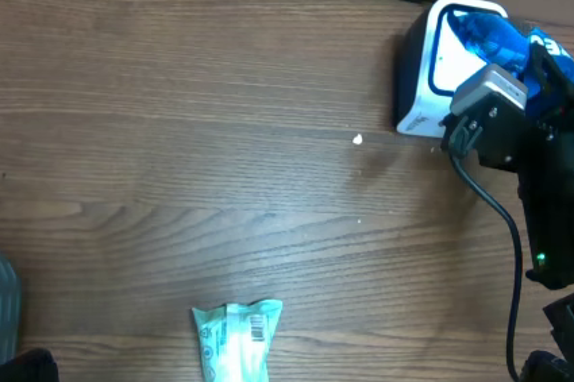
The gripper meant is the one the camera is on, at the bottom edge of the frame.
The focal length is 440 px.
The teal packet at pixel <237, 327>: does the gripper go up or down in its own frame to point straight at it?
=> down
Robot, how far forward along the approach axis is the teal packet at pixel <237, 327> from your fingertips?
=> roughly 24.7 cm
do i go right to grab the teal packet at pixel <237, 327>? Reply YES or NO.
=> NO
